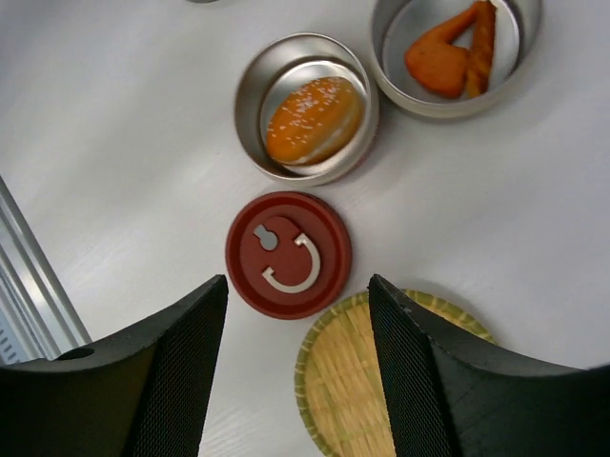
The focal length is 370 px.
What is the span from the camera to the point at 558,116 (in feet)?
0.896

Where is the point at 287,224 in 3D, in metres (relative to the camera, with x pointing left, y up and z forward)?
(0.015, 0.007, 0.326)

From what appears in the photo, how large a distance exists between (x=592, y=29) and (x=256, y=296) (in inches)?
13.07

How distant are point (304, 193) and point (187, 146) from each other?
0.440 feet

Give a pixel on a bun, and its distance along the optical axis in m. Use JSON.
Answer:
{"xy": [313, 119], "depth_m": 0.273}

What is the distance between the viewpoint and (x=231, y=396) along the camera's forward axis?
37.5 cm

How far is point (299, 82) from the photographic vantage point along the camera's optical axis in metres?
0.306

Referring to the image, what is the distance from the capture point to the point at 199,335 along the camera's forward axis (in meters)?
0.109

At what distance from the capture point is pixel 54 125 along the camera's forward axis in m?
0.420

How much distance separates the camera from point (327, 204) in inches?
12.92

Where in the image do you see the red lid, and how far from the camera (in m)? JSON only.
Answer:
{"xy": [289, 253], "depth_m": 0.329}

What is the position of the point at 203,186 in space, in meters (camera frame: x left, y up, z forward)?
(0.100, 0.045, 0.367)

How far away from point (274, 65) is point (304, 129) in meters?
0.061

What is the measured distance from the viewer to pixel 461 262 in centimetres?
30.1

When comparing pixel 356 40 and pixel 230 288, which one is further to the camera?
pixel 230 288

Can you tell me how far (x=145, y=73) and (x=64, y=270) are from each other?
24.4 centimetres

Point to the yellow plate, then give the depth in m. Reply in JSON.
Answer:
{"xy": [343, 381], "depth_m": 0.328}

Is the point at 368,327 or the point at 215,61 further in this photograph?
the point at 215,61

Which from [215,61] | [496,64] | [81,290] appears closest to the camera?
[496,64]

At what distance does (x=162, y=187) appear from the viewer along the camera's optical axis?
0.382 meters
